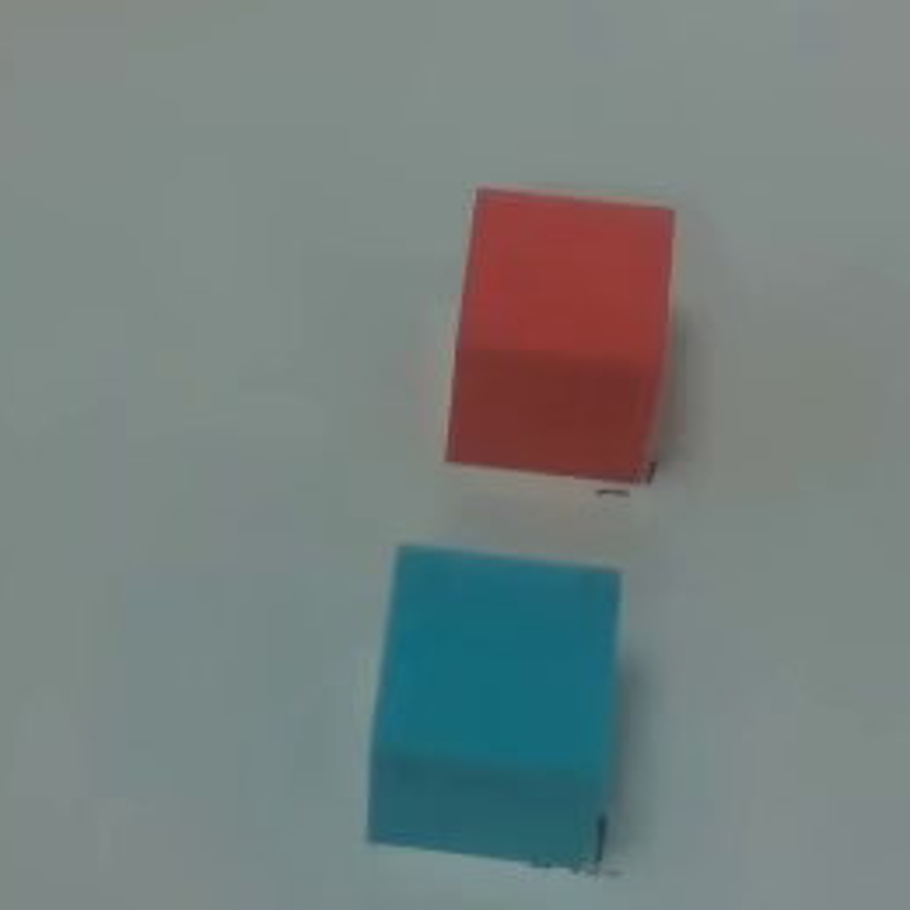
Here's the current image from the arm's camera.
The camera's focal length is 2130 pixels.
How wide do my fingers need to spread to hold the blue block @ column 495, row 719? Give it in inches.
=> 1.6 in
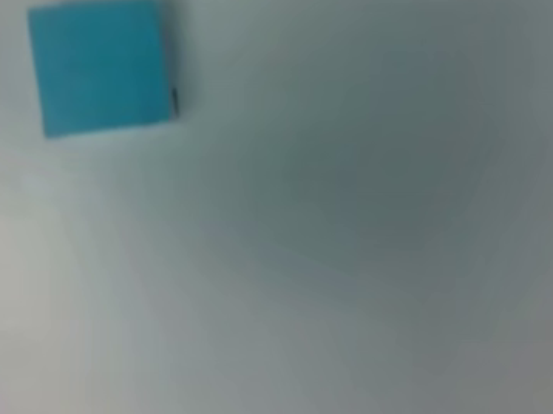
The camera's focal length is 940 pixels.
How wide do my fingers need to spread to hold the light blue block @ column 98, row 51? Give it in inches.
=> 1.6 in
